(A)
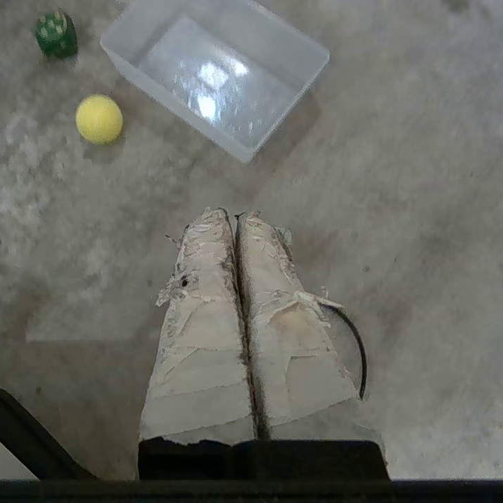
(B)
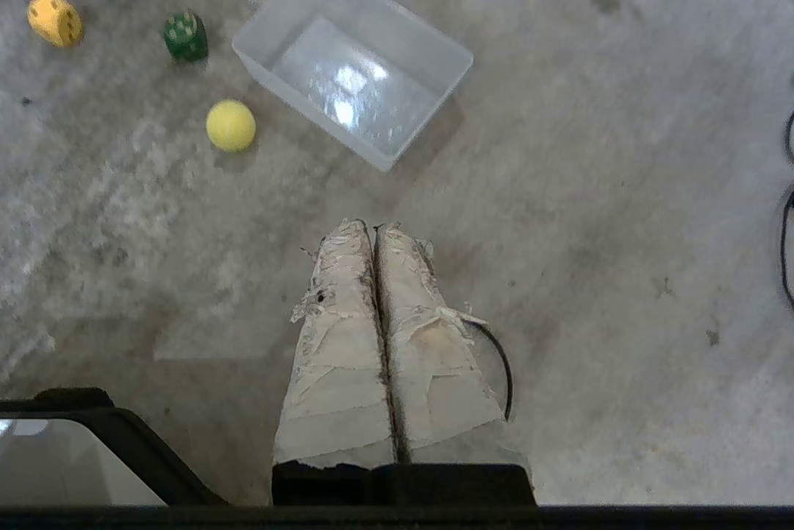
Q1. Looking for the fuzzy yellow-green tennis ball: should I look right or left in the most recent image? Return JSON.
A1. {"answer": "left"}

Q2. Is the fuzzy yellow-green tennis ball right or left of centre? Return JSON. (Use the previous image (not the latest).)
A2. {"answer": "left"}

